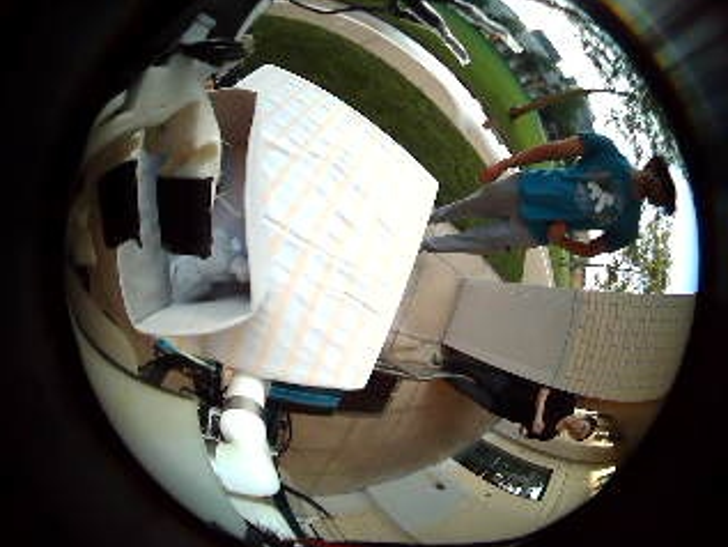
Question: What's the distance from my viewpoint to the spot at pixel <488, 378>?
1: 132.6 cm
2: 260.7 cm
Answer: 1

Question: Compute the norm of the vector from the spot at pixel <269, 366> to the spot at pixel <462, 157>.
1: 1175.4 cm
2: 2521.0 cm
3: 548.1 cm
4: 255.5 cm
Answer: 4

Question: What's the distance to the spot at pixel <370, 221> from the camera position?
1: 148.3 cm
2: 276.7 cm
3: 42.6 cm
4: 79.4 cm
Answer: 3

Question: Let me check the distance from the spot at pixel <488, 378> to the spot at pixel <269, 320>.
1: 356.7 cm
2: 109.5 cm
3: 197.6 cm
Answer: 3

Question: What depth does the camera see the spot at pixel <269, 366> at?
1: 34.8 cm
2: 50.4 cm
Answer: 1

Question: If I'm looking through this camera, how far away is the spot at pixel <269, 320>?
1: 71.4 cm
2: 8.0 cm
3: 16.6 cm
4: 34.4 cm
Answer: 4

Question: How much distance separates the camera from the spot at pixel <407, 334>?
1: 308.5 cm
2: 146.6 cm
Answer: 2

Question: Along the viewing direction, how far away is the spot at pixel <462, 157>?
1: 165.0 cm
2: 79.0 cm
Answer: 1

